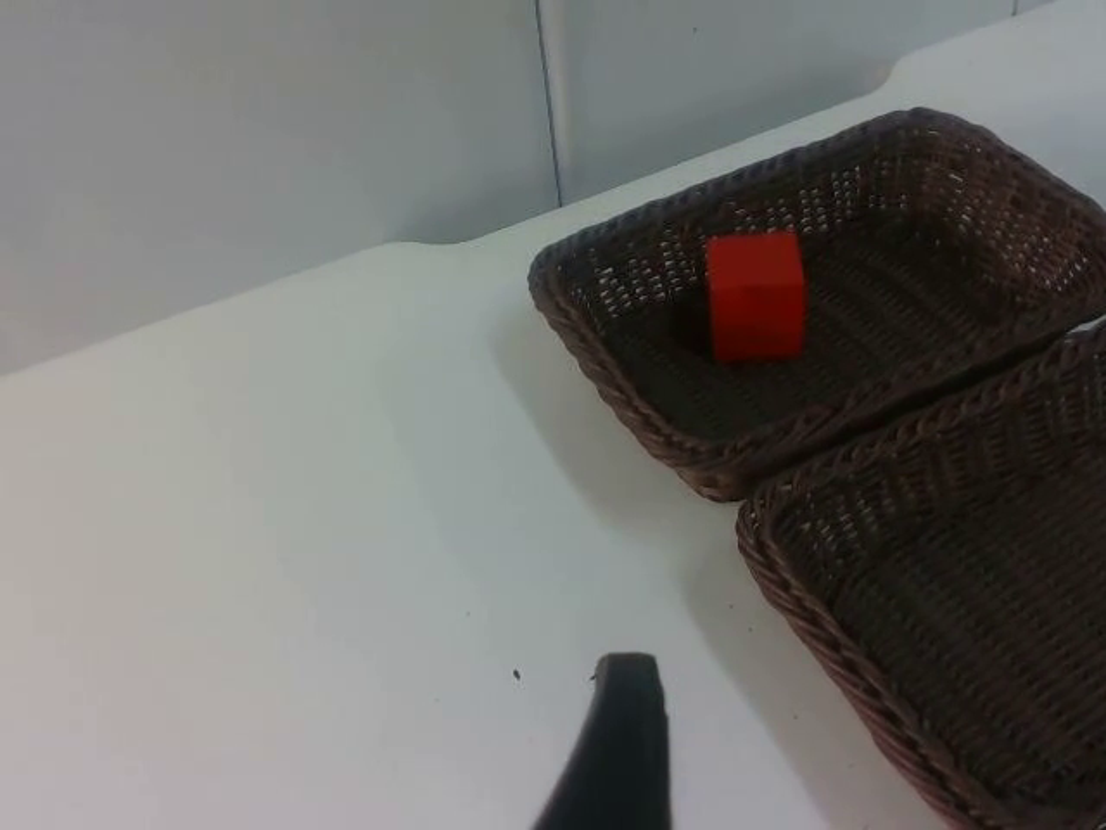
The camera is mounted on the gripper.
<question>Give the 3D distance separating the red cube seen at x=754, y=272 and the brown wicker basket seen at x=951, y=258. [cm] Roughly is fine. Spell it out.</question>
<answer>fifteen centimetres</answer>
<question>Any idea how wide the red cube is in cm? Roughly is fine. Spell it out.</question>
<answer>five centimetres</answer>
